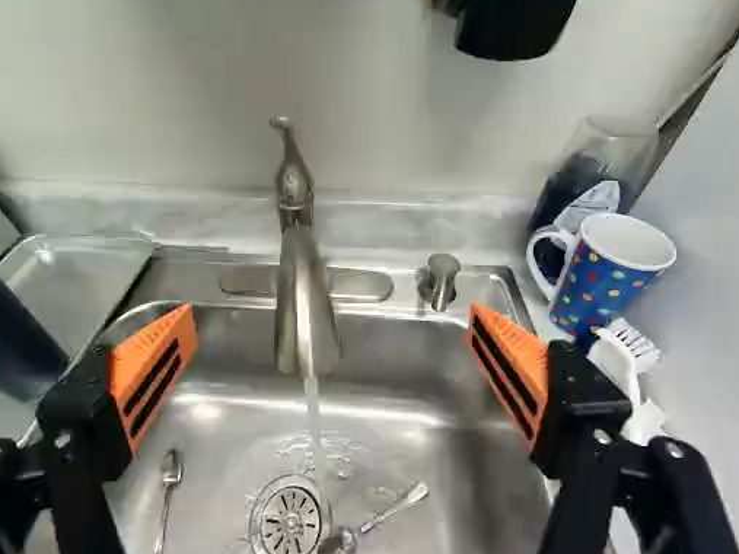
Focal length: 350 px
In this image, the depth of the dotted mug at (607, 270) is roughly 36.2 centimeters.
From the image, the width of the dotted mug at (607, 270) is estimated at 13.8 centimeters.
The depth of the faucet at (303, 292) is 26.5 centimeters.
The sink at (424, 429) is at a depth of 55.2 centimeters.
The camera is separated from the metal tray at (98, 282) by 53.8 centimeters.
Relative to the camera, the white brush at (630, 346) sits at a depth of 38.7 centimeters.
